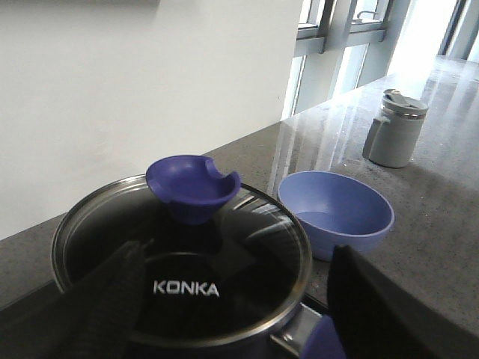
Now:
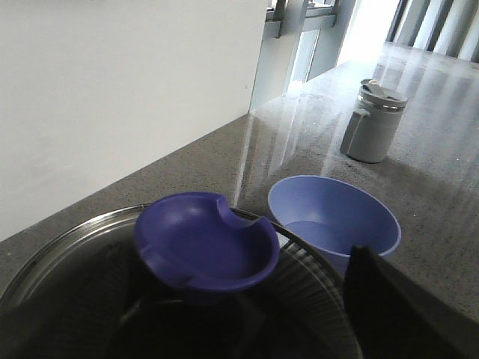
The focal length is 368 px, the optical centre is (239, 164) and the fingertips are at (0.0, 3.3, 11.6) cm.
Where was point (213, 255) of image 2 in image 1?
[194, 191]
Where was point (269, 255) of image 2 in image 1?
[231, 190]
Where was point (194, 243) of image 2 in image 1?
[185, 184]
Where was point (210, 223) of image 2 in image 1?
[199, 174]
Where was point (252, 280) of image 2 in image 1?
[214, 200]
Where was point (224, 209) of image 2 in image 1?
[211, 166]
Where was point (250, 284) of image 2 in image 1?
[212, 202]
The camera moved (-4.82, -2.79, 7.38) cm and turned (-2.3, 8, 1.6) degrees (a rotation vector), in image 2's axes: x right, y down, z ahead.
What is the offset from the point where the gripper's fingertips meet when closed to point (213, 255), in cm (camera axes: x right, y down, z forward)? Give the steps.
In image 1: (194, 191)
Lens distortion: small
With the camera's turn undone = (194, 191) rotated by (2.3, -8, -1.6) degrees = (141, 179)
Shift in y = 179 − 255 = -76 px
Pixels from centre = 179 − 164 = 15 px
Depth = (focal length × move down − pixels from centre × move ahead) / shift = (368 × (-2.79) − 15 × 7.38) / (-76) = (-1026.72 − 110.7) / (-76) = -1137.42 / (-76) = 15.0 cm
Right of the camera = (x − centre x) × depth / focal length = (213 − 239) × 15.0 / 368 = -1.1 cm
Down from the camera = (y − centre y) × depth / focal length = (255 − 164) × 15.0 / 368 = 3.7 cm
From the fingertips = (right, down, depth) − fingertips = (-1.1, 3.7, 15.0) − (0.0, 3.3, 11.6) = (-1.1, 0.4, 3.4) cm
Between the fingers? no
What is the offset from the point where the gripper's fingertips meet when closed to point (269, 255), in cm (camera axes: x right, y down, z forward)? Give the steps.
In image 1: (231, 190)
Lens distortion: small
With the camera's turn undone = (231, 190) rotated by (2.3, -8, -1.6) degrees = (180, 176)
Shift in x = 180 − 269 = -89 px
Pixels from centre = 180 − 239 = -59 px
Depth = (focal length × move right − pixels from centre × move ahead) / shift = (368 × (-4.82) − (-59) × 7.38) / (-89) = (-1773.76 − (-435.42)) / (-89) = -1338.34 / (-89) = 15.0 cm
Right of the camera = (x − centre x) × depth / focal length = (269 − 239) × 15.0 / 368 = 1.2 cm
Down from the camera = (y − centre y) × depth / focal length = (255 − 164) × 15.0 / 368 = 3.7 cm
From the fingertips = (right, down, depth) − fingertips = (1.2, 3.7, 15.0) − (0.0, 3.3, 11.6) = (1.2, 0.4, 3.4) cm
Between the fingers? no
